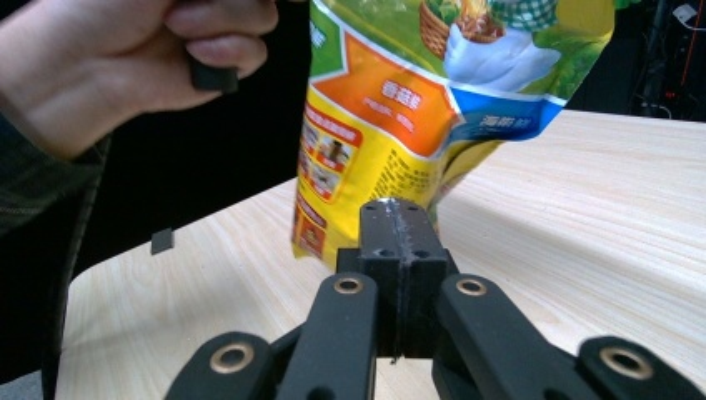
Prompt: Range to point (x=365, y=117) (centimeters)? Tell me briefly.
Response: Point (x=365, y=117) appears at a camera distance of 15.0 cm.

Prompt: Compute the norm of the vector from point (x=144, y=337) to point (x=668, y=280). (Unit: centimeters) Use a full sentence.
Response: Measured in 3D, the distance from point (x=144, y=337) to point (x=668, y=280) is 34.4 cm.

Prompt: Order point (x=668, y=280) and point (x=70, y=304) by distance to the camera: which is closest? Use a full sentence.
Response: Looking at point (x=668, y=280) and point (x=70, y=304), the camera sits closer to point (x=668, y=280).

Prompt: Point (x=507, y=227) is how far from the camera (centimeters)? Tell me briefly.
Response: The depth at point (x=507, y=227) is 28.9 cm.

Prompt: Can you tell if point (x=144, y=337) is more than 46 cm away from the camera?
Response: no

Prompt: Relative to the camera, is point (x=661, y=97) farther off than point (x=90, y=75)?
Response: yes

Prompt: Using depth, how far is point (x=70, y=304) from point (x=90, y=75) (centimeters)? Tell me briefly.
Response: The 3D distance between point (x=70, y=304) and point (x=90, y=75) comes to 23.0 cm.

